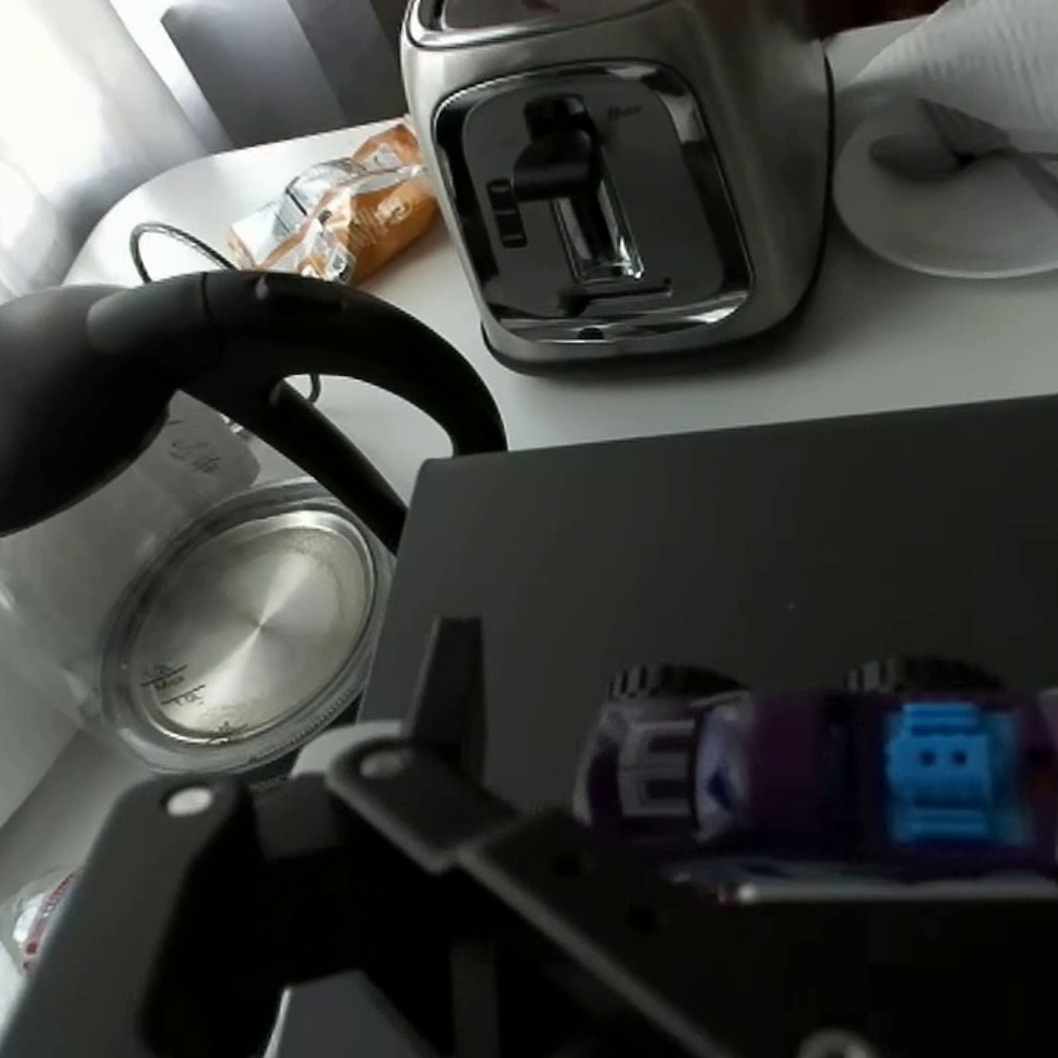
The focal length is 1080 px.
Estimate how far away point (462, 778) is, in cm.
11.5
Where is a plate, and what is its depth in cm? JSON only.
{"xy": [969, 229], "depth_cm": 52.3}
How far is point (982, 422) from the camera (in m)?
0.225
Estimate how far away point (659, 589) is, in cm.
22.3
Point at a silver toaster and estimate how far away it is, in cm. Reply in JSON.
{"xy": [616, 115], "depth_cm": 43.5}
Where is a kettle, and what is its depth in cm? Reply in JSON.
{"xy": [121, 541], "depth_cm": 49.1}
